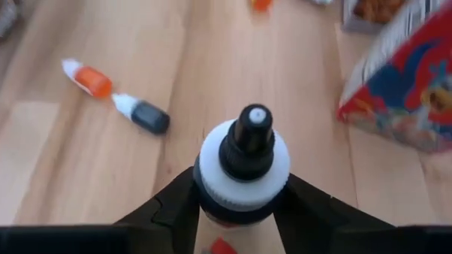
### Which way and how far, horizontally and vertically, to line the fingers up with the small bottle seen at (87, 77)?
Correction is 10.9 cm to the left and 3.5 cm up.

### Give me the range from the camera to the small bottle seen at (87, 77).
That's 18.9 cm.

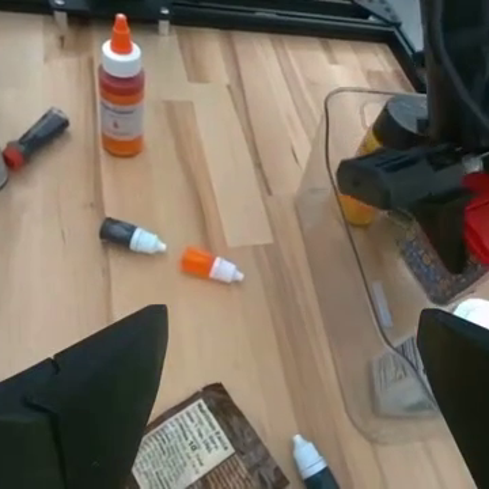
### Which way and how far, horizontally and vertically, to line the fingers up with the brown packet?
Correction is 4.6 cm to the left and 16.2 cm down.

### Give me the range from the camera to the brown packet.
That's 27.6 cm.

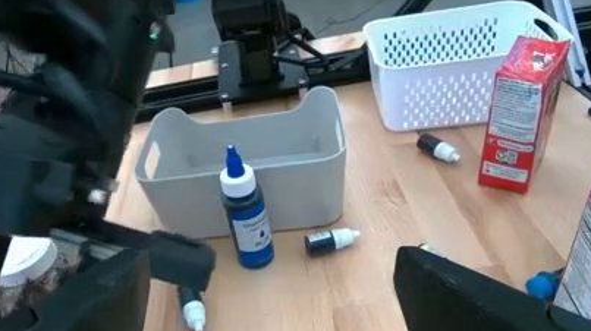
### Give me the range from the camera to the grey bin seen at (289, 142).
That's 51.0 cm.

